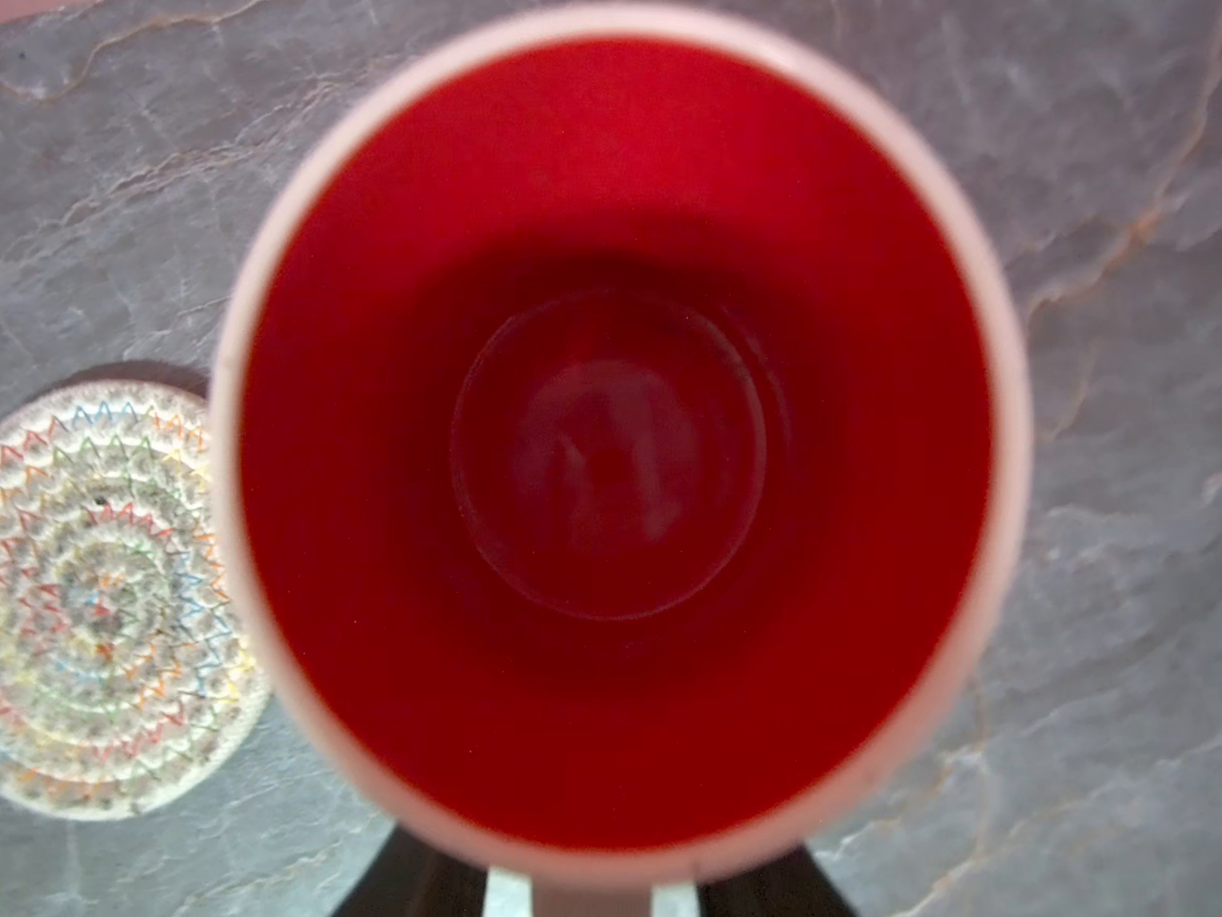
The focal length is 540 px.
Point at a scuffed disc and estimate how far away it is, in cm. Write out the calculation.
Position in the image: (93, 685)
Opposite edges: (28, 405), (121, 817)
Size in the image = sqrt((121 - 28)**2 + (817 - 405)**2) = 422 px
True size ~ 10.5 cm
Depth = focal length * true size / size in the image = 540 * 10.5 / 422 = 13.4 cm
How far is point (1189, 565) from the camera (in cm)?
13.9
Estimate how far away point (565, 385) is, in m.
0.136
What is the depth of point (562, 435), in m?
0.135
